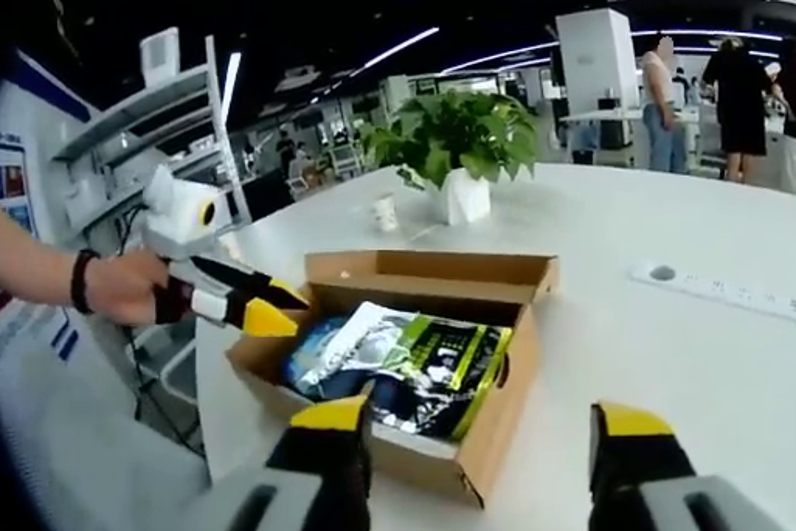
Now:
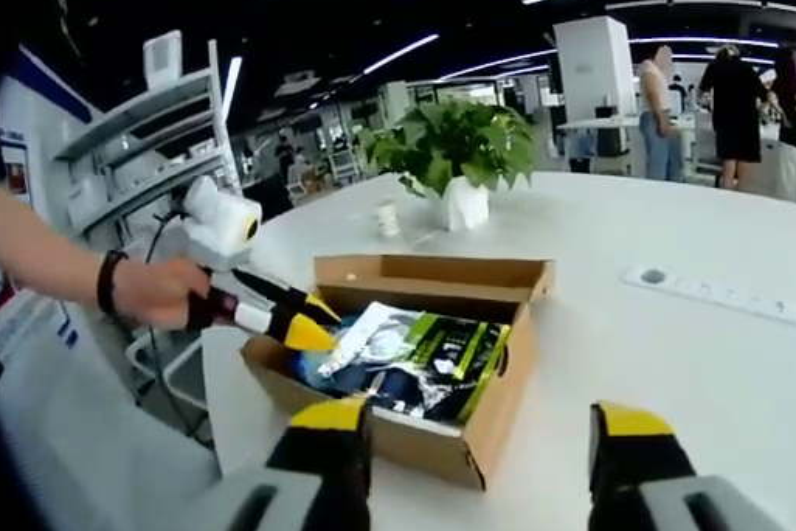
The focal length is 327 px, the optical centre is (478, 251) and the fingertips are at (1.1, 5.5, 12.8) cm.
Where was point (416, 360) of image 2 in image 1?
[408, 366]
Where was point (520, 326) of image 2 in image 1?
[522, 330]
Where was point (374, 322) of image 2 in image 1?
[365, 324]
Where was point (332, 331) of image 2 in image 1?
[319, 331]
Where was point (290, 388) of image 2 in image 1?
[279, 394]
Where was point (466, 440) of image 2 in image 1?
[460, 462]
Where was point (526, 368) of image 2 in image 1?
[528, 374]
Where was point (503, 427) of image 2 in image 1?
[504, 437]
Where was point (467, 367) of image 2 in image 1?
[464, 375]
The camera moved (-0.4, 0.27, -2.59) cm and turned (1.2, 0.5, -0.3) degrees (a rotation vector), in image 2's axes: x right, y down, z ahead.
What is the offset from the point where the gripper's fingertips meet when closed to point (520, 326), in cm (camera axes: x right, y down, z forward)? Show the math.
Match in image 1: (522, 330)
Lens distortion: small
With the camera's turn undone = (522, 330) rotated by (-1.2, -0.5, 0.3) degrees = (519, 337)
Parallax in y = 337 - 326 = 11 px
Pixels from centre = 337 - 251 = 86 px
Depth = (focal length * move down - pixels from centre * move ahead) / parallax = (327 * 0.27 - 86 * (-2.59)) / 11 = (88.29 - (-222.74)) / 11 = 311.03 / 11 = 28.3 cm
Right of the camera: about 3.7 cm
Down from the camera: about 6.7 cm
Offset = (right, down, depth) - fingertips = (3.7, 6.7, 28.3) - (1.1, 5.5, 12.8) = (2.6, 1.2, 15.5) cm
If I closed now, would that point be between the fingertips? no
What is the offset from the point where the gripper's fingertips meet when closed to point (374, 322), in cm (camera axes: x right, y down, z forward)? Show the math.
Match in image 1: (365, 324)
Lens distortion: too large to triangulate
Estimated depth: about 32.5 cm
Right of the camera: about -10.9 cm
Down from the camera: about 7.4 cm
Offset = (right, down, depth) - fingertips = (-10.9, 7.4, 32.5) - (1.1, 5.5, 12.8) = (-12.0, 1.9, 19.7) cm
If I closed now, would that point be between the fingertips? no
